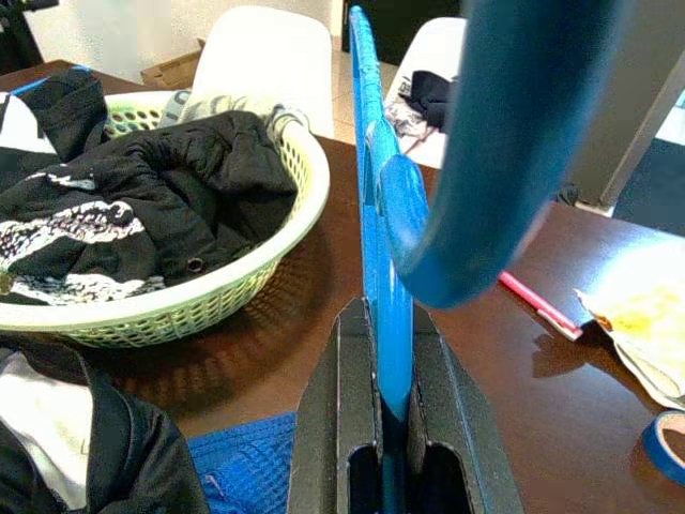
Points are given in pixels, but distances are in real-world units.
<question>Any idea how far the spot at column 396, row 149 is from the spot at column 297, row 28?</question>
<answer>approx. 769 mm</answer>
<question>Compute the depth of the spot at column 184, row 95 in camera coordinates.</question>
<answer>approx. 450 mm</answer>
<question>does the spot at column 404, row 407 sit closer to the lens than the spot at column 653, row 243 does
Answer yes or no.</question>
<answer>yes</answer>
<question>Please compute the straight-line distance between the spot at column 71, row 413 and the spot at column 653, row 243.</question>
<answer>approx. 538 mm</answer>
<question>Straight-line distance, the spot at column 39, row 312 to the spot at column 404, row 407?</question>
<answer>approx. 251 mm</answer>
<question>what is distance of the spot at column 71, row 413 to the camera</question>
<answer>approx. 255 mm</answer>
